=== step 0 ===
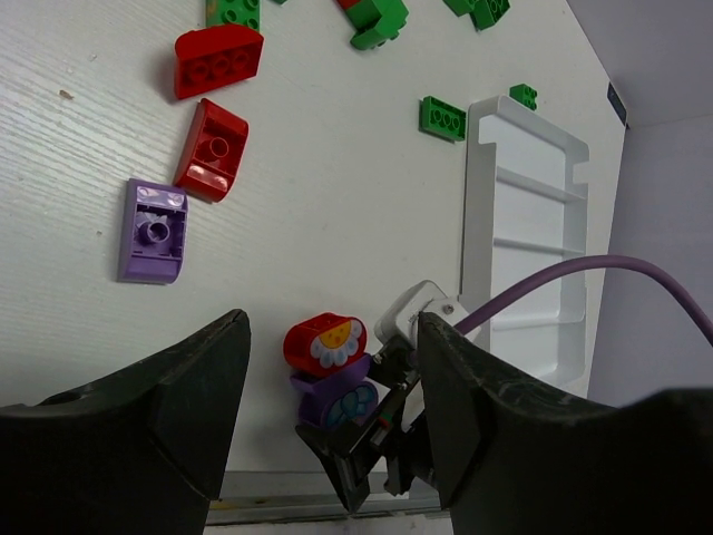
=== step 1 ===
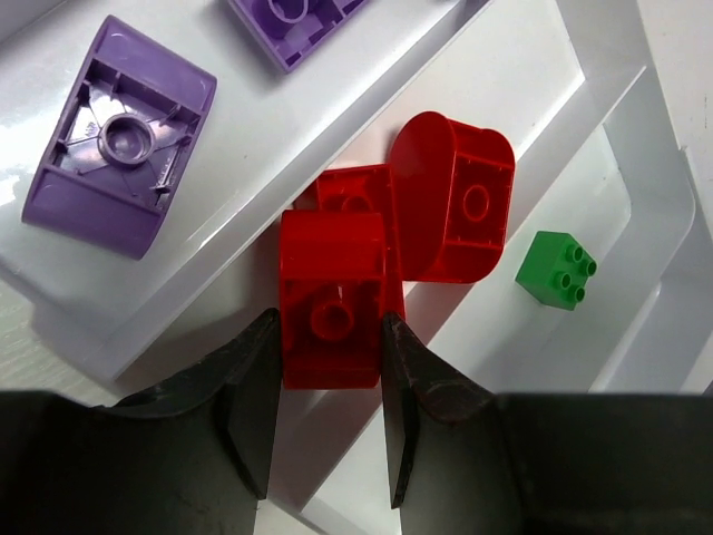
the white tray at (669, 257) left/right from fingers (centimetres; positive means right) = 19
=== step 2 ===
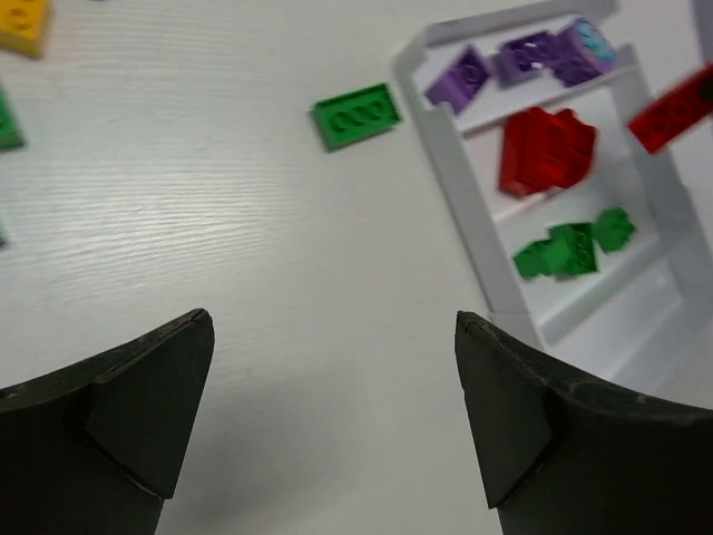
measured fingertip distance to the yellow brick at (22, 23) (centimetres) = 22
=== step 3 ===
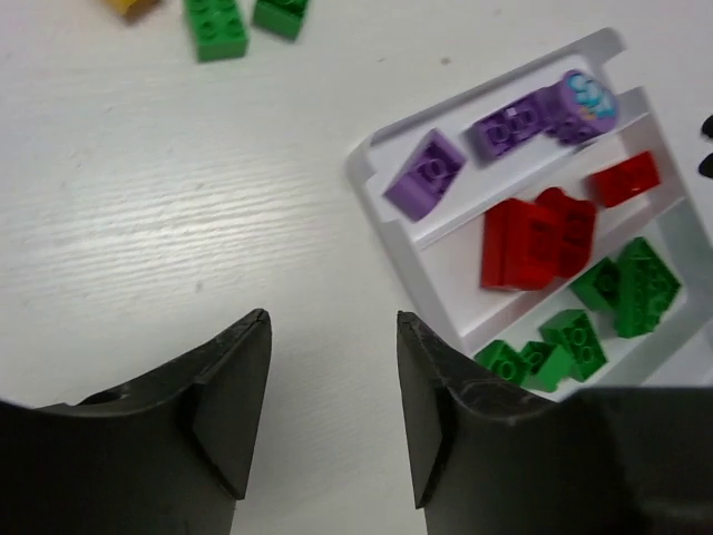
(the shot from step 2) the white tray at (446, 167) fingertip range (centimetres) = 23
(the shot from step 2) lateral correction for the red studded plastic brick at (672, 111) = right
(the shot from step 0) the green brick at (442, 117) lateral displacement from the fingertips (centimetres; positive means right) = 10
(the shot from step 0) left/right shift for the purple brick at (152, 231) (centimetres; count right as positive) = -12
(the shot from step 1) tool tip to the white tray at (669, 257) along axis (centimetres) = 8
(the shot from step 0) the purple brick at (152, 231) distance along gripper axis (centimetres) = 11
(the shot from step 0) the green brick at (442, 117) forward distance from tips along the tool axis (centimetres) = 33
